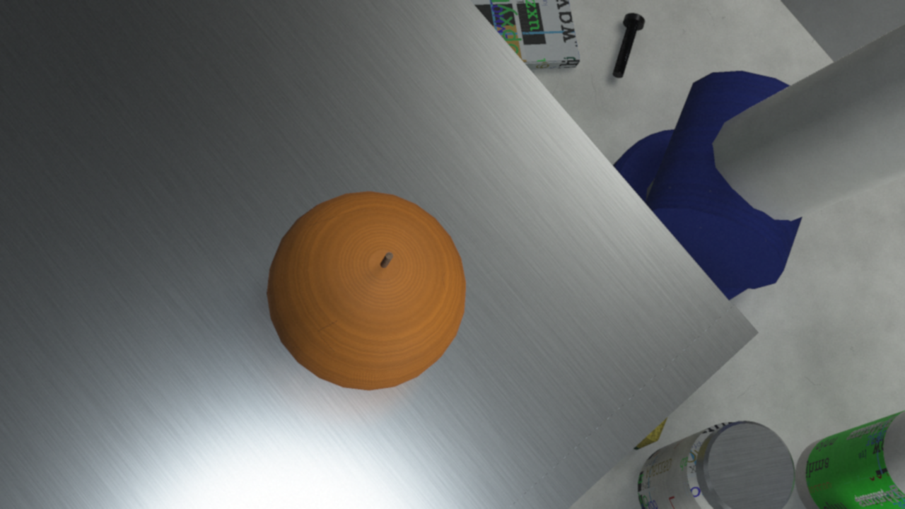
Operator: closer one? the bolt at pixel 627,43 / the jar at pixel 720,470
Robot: The jar.
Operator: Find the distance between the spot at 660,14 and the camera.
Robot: 38.2 inches.
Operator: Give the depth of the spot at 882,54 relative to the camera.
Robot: 26.0 inches.
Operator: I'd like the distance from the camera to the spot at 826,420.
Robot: 35.6 inches.
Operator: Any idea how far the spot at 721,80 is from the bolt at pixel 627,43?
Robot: 5.3 inches.
